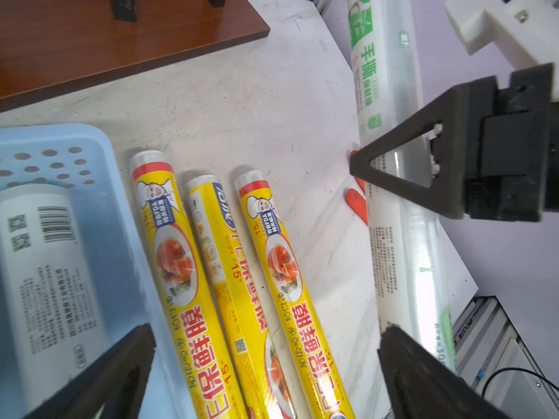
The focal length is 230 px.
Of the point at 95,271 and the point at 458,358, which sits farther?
the point at 458,358

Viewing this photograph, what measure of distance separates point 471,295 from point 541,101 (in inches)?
18.36

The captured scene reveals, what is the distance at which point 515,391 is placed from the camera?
0.405m

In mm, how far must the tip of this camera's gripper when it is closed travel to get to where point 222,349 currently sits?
133

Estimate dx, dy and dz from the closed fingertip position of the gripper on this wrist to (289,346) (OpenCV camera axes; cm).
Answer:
(1.3, 8.5, 15.4)

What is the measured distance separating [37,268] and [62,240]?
22mm

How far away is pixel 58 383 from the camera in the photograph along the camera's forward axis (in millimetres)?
145

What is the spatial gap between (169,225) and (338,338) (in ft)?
0.774

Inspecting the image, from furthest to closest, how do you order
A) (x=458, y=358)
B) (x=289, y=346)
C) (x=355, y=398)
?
(x=458, y=358) → (x=355, y=398) → (x=289, y=346)

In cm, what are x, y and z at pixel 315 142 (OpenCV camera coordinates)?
(6.1, -10.9, 40.7)

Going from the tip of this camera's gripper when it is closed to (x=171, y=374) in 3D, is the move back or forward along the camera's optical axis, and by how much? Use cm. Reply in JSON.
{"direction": "forward", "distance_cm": 5.1}

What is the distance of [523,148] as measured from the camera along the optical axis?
0.111 m

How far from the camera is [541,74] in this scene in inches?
4.25

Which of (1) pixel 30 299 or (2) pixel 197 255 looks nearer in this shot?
(1) pixel 30 299

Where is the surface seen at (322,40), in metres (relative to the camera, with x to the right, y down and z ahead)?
(0.100, -0.369, 0.547)

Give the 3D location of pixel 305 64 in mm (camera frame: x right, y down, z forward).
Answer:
(52, -278, 480)

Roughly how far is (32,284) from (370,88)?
0.922ft

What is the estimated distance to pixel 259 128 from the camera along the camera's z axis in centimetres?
35.9

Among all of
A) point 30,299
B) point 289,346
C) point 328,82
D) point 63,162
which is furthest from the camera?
point 328,82

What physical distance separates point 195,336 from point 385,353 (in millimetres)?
157

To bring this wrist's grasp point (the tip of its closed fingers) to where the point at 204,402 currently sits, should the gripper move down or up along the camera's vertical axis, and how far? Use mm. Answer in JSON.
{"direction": "down", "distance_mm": 91}

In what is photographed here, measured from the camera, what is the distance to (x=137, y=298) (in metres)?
0.215

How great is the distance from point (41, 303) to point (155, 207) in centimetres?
9.7

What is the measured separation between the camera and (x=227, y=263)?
8.91 inches

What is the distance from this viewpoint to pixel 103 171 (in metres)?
0.196

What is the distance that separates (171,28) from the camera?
1.081 ft

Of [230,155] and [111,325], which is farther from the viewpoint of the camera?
[230,155]
